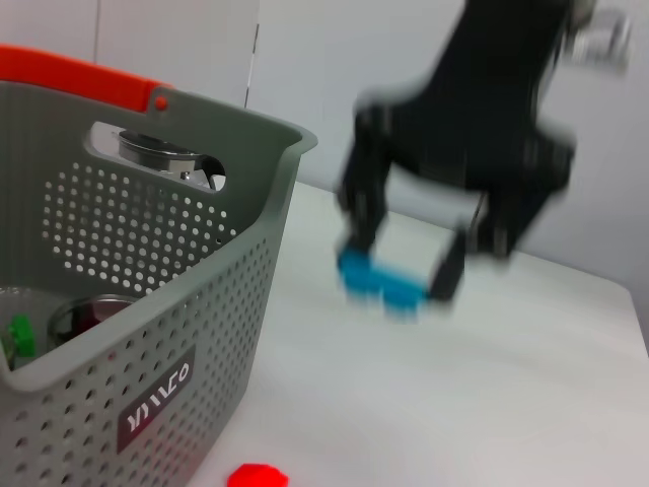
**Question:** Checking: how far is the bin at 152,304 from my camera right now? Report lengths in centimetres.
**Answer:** 23.0 centimeters.

